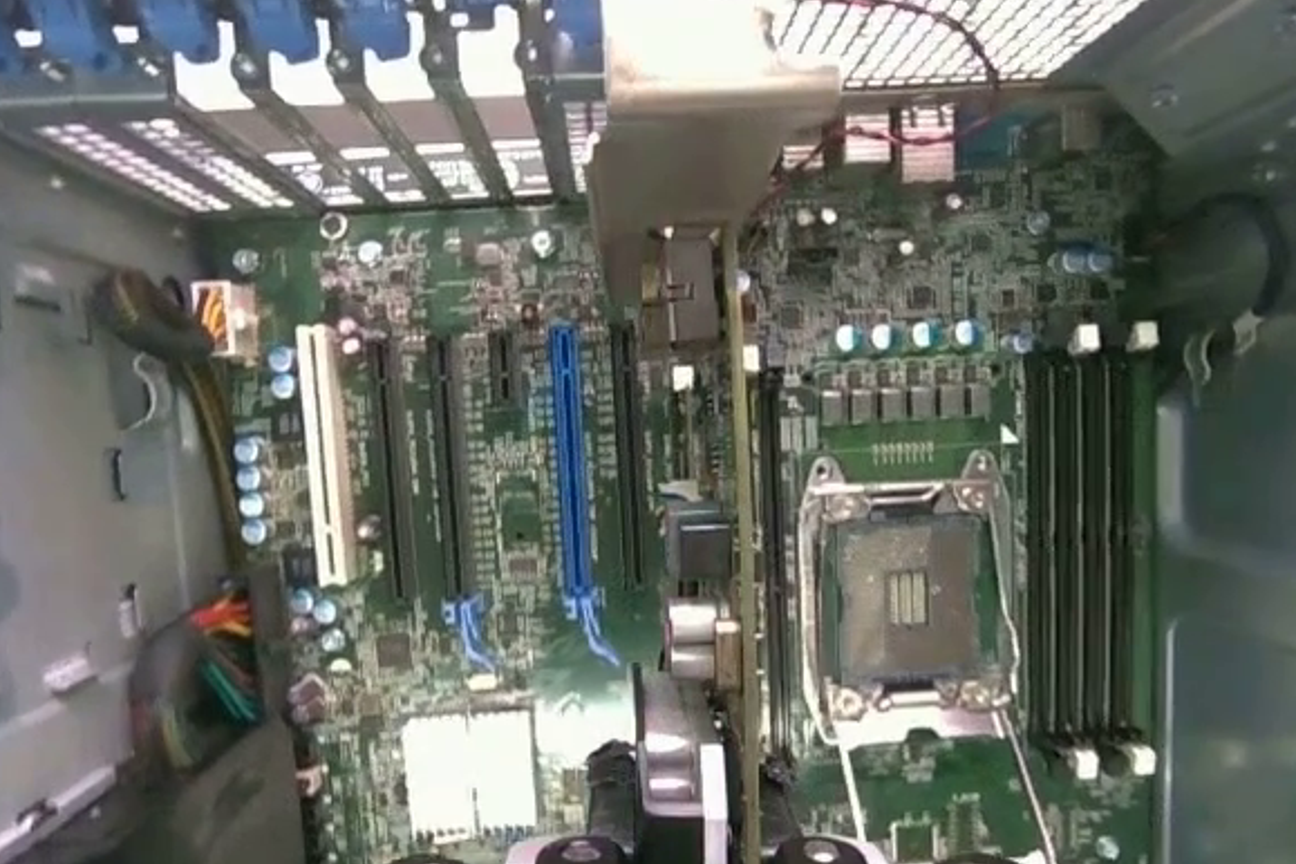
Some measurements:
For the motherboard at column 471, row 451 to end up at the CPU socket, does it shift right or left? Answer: right
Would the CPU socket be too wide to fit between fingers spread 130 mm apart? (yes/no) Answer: No.
